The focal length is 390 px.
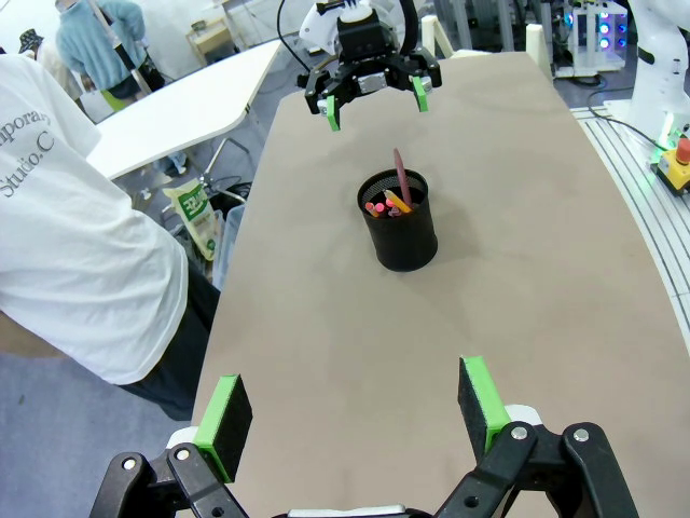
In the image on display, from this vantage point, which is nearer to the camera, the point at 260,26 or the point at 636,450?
the point at 636,450

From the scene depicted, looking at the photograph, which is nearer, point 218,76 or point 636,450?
point 636,450

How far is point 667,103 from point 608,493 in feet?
2.770

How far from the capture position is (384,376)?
41.8 cm

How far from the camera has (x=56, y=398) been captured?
1.803 meters

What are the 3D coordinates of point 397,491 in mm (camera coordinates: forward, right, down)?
(339, 48, 217)

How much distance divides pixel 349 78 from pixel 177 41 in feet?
15.208

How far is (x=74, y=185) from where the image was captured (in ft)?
1.686

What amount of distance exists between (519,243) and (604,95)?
2210 millimetres

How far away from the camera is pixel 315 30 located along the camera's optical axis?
42.9cm

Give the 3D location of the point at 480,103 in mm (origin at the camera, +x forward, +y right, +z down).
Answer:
(661, 248, -313)

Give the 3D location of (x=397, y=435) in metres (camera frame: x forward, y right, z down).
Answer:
(0.374, 0.050, 0.170)

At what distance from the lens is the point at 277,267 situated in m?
0.559

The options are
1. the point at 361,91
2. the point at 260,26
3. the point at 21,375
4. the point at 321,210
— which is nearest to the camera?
the point at 361,91

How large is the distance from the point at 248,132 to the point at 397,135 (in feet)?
7.976

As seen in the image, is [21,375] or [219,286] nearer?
[219,286]

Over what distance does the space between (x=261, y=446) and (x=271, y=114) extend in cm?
277.9

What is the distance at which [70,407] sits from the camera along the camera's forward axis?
1733 millimetres

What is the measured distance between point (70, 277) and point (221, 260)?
1264 mm

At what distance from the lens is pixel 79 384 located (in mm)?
1810

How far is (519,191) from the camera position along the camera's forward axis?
51.2 centimetres

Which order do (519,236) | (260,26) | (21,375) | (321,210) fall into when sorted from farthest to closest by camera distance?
(260,26)
(21,375)
(321,210)
(519,236)

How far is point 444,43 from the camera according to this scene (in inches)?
47.93
